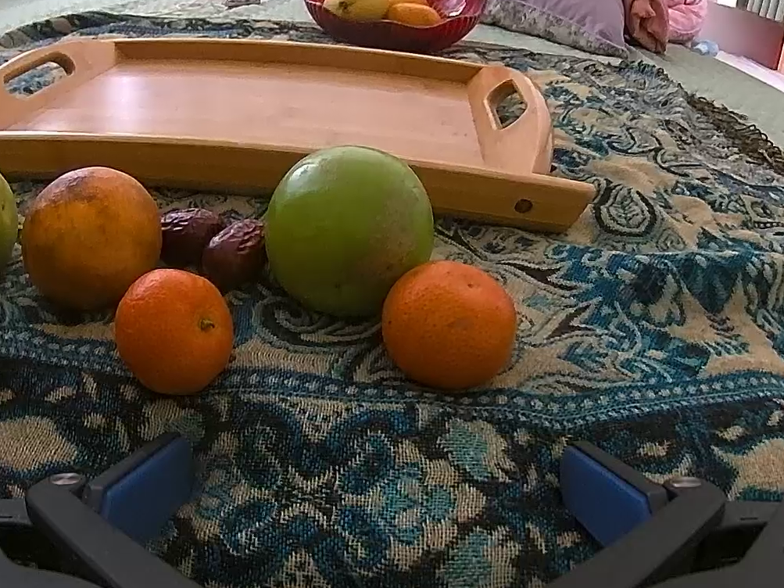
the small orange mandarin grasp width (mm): 40
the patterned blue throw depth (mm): 208
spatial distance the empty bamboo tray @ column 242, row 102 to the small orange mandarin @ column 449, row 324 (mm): 265
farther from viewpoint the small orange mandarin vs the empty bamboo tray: empty bamboo tray
